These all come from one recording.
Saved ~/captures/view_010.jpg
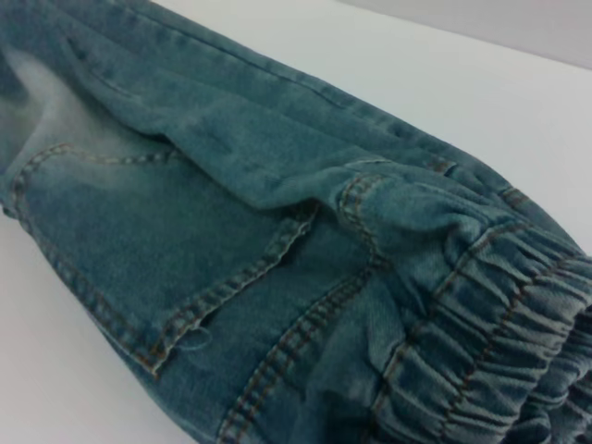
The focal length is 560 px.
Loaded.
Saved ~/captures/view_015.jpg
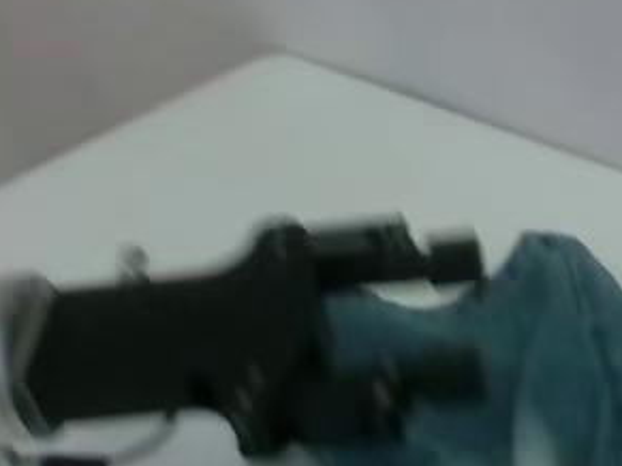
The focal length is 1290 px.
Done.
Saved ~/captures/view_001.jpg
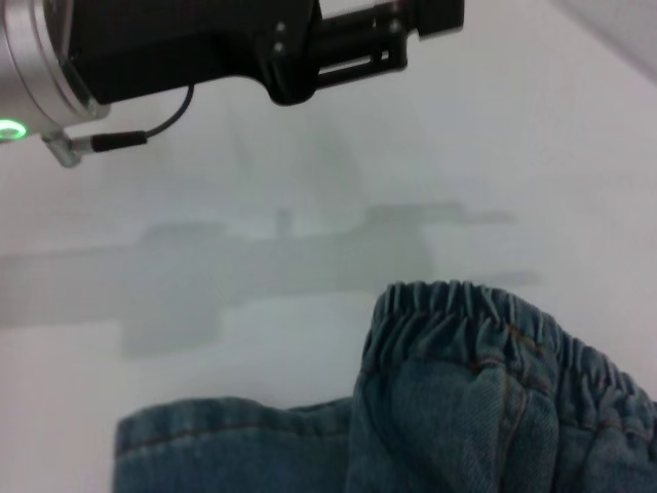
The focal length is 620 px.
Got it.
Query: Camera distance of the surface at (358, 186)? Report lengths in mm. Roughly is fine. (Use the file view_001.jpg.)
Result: 403 mm.
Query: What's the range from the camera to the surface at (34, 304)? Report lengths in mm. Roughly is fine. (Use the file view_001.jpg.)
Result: 328 mm.
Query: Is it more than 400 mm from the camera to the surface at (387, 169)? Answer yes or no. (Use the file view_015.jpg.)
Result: Yes.
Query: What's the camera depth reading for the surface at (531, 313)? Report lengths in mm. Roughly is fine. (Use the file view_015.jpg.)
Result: 562 mm.
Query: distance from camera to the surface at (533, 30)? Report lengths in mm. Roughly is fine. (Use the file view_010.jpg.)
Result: 325 mm.
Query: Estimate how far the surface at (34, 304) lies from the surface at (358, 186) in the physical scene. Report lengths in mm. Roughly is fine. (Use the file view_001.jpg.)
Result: 201 mm.
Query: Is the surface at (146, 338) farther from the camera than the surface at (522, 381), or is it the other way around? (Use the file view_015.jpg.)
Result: The surface at (522, 381).
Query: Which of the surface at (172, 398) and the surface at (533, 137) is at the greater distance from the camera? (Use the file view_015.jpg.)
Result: The surface at (533, 137).
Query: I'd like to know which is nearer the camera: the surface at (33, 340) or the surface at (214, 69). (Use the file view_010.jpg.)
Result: The surface at (33, 340).
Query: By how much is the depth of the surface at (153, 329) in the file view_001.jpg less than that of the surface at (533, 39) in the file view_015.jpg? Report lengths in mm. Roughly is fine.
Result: 390 mm.
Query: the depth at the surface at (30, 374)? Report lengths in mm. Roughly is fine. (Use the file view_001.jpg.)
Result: 296 mm.
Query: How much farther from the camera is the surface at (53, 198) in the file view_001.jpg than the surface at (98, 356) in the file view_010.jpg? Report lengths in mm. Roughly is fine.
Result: 140 mm.
